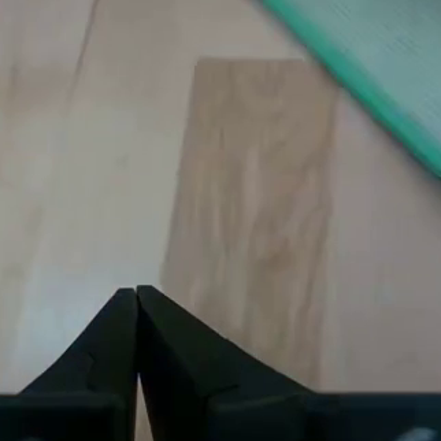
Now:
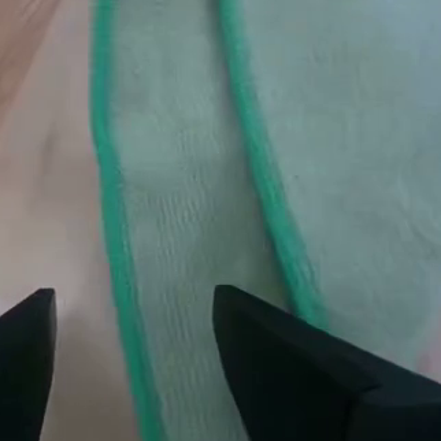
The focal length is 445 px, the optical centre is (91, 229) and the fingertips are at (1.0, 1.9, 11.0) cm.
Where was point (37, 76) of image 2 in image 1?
[0, 15]
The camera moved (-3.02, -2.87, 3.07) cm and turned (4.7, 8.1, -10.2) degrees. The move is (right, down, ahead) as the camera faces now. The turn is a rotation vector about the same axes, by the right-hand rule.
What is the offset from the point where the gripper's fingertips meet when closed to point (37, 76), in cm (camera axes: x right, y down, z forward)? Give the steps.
In image 1: (0, 15)
Lens distortion: small
With the camera's turn undone = (0, 15) rotated by (-4.7, -8.1, 10.2) degrees = (-26, 34)
Shift in x = -26 - 37 = -63 px
Pixels from centre = -26 - 91 = -117 px
Depth = (focal length * move right - pixels from centre * move ahead) / shift = (445 * (-3.02) - (-117) * 3.07) / (-63) = (-1343.9 - (-359.19)) / (-63) = -984.71 / (-63) = 15.6 cm
Right of the camera = (x - centre x) * depth / focal length = (37 - 91) * 15.6 / 445 = -1.9 cm
Down from the camera = (y - centre y) * depth / focal length = (76 - 229) * 15.6 / 445 = -5.4 cm
From the fingertips = (right, down, depth) - fingertips = (-1.9, -5.4, 15.6) - (1.0, 1.9, 11.0) = (-2.9, -7.3, 4.6) cm
If I closed now, would that point be between the fingertips? no
